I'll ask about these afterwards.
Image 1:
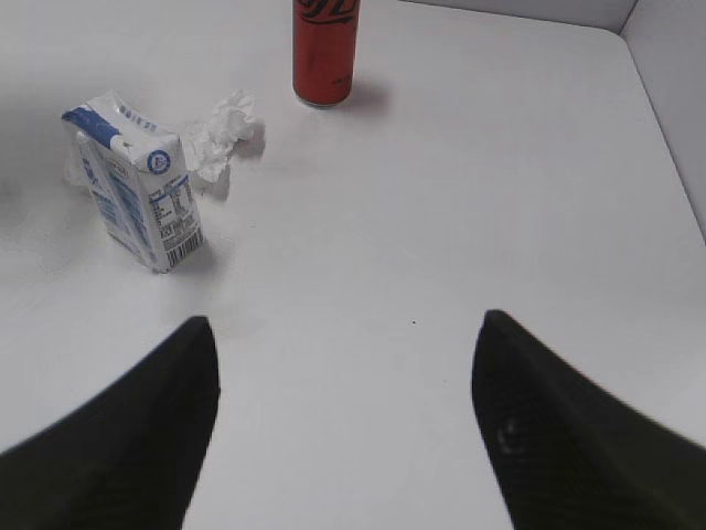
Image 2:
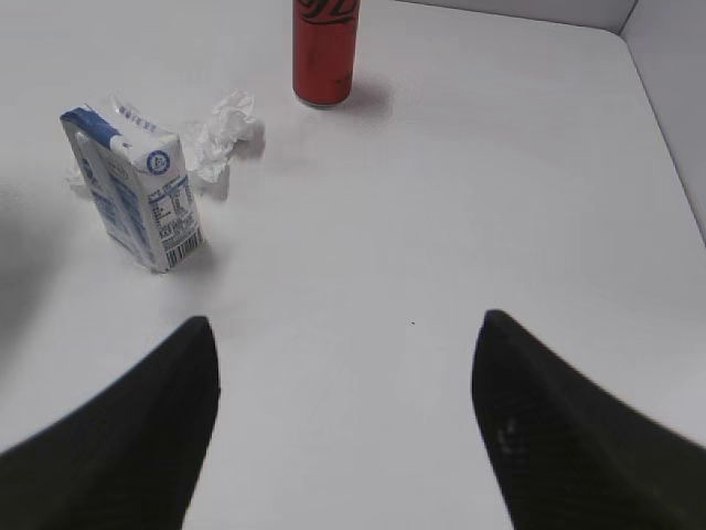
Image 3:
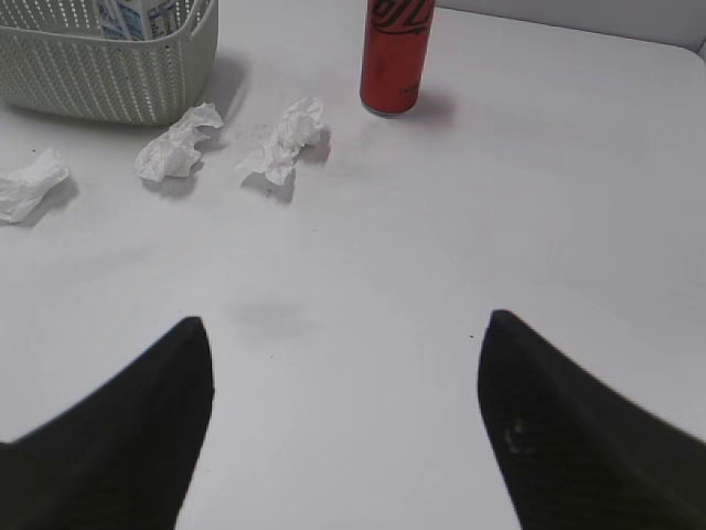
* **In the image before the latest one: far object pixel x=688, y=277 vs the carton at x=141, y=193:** pixel x=688, y=277
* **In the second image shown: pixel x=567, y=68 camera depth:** 549 millimeters
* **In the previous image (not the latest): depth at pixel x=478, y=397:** 119 millimeters
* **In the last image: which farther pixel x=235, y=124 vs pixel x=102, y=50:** pixel x=235, y=124
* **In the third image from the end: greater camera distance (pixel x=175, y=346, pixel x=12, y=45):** pixel x=12, y=45
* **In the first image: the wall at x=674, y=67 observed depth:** 495 millimeters
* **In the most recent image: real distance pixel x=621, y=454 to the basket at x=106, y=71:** 434 millimeters
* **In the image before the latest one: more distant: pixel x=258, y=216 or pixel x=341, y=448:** pixel x=258, y=216
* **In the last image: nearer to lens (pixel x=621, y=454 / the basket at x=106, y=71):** pixel x=621, y=454
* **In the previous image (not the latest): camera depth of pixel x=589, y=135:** 488 millimeters
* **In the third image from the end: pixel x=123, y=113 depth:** 320 millimeters
